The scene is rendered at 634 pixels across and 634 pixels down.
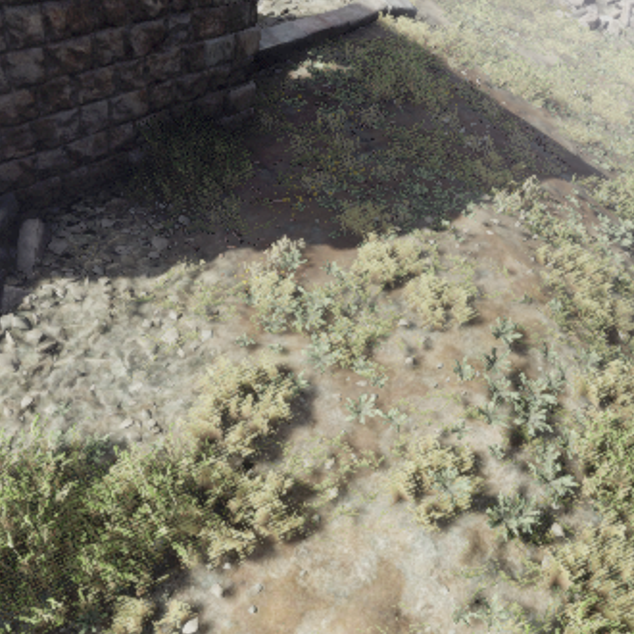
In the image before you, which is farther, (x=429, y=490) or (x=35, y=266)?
(x=35, y=266)

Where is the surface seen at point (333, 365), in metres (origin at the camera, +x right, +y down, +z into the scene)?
(0.20, 0.54, 6.51)

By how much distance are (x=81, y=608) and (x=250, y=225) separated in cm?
504

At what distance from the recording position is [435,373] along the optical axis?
625cm

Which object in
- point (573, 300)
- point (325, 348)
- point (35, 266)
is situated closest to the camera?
point (325, 348)

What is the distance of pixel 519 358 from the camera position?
6.26 metres

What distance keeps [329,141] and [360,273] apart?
3.19m

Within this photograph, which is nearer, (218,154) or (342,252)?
(342,252)

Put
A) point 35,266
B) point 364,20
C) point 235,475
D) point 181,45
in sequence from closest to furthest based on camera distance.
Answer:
point 235,475
point 35,266
point 181,45
point 364,20

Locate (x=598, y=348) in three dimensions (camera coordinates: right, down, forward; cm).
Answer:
(312, 36, 648)

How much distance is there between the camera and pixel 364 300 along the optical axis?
280 inches

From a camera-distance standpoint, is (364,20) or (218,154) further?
(364,20)

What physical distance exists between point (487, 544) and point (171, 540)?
2657 mm

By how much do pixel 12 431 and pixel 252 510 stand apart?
96.6 inches

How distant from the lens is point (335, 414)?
6051 mm

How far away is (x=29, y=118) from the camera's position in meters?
7.50

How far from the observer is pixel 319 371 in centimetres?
645

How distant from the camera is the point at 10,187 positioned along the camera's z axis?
7875 mm

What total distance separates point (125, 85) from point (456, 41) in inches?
330

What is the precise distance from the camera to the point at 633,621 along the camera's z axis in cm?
405

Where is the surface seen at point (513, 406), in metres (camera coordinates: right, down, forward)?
(1.93, 0.88, 5.77)

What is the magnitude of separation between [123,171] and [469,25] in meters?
9.66

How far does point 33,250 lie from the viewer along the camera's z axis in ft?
25.1
